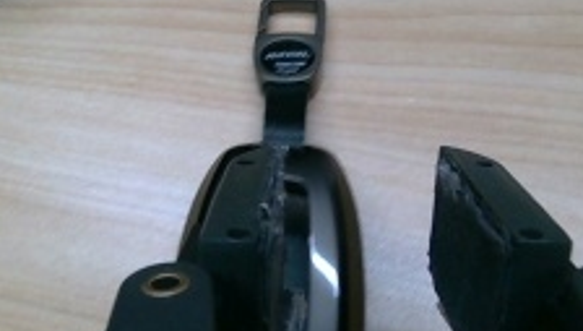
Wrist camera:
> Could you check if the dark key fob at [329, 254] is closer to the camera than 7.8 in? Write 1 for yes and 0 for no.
1
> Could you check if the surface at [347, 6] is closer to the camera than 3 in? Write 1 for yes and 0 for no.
0
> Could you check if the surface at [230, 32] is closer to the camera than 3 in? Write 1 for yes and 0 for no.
0
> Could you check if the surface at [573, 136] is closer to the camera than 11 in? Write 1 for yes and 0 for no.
1
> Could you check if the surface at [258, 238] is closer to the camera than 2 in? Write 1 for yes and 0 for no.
0
